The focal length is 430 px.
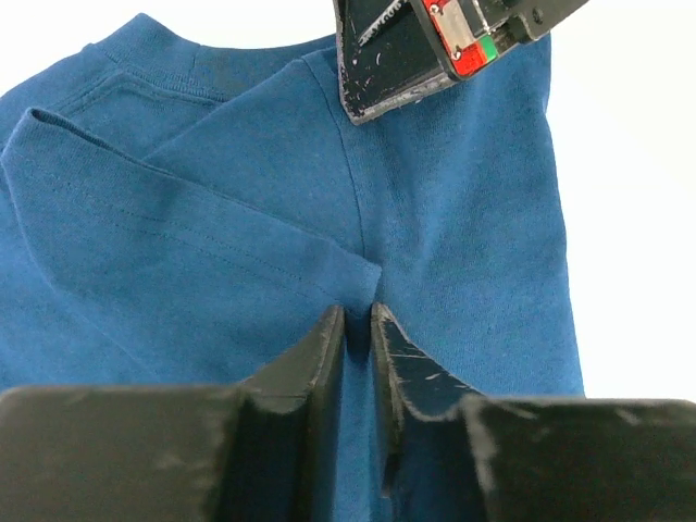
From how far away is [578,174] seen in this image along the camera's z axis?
0.178 meters

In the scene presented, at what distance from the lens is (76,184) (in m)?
0.153

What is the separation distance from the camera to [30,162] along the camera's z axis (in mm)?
145

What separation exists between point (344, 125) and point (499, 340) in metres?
0.109

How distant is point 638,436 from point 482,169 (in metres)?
0.150

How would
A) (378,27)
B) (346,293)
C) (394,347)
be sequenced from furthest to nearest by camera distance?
(346,293) > (378,27) > (394,347)

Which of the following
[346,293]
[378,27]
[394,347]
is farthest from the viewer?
[346,293]

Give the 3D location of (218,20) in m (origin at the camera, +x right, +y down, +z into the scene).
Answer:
(-0.058, -0.103, 0.179)

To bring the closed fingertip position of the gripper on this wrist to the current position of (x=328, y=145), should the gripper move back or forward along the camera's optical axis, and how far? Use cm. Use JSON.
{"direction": "forward", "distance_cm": 2.5}

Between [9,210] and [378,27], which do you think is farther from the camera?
[9,210]

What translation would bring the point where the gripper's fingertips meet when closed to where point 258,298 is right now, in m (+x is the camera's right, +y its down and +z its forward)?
(-0.040, -0.004, 0.024)

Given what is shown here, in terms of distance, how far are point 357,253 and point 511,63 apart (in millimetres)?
98

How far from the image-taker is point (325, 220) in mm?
173

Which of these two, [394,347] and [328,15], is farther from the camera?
[328,15]

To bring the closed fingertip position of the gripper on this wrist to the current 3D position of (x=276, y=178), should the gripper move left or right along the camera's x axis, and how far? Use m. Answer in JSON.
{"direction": "left", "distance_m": 0.032}

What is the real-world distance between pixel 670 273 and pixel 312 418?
18.2 centimetres

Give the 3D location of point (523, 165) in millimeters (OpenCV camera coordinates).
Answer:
(69, -39, 172)

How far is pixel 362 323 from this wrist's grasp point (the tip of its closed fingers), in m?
0.008

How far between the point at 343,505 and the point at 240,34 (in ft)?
0.645

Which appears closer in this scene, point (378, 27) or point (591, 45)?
point (378, 27)

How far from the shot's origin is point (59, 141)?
14.8cm

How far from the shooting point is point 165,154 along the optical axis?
17.4 cm

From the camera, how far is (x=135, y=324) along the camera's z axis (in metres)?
0.169

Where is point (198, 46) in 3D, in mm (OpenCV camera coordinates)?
(-66, -91, 178)

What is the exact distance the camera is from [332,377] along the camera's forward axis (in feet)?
0.317

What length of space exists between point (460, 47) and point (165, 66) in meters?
0.139

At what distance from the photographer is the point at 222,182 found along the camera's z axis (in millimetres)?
174
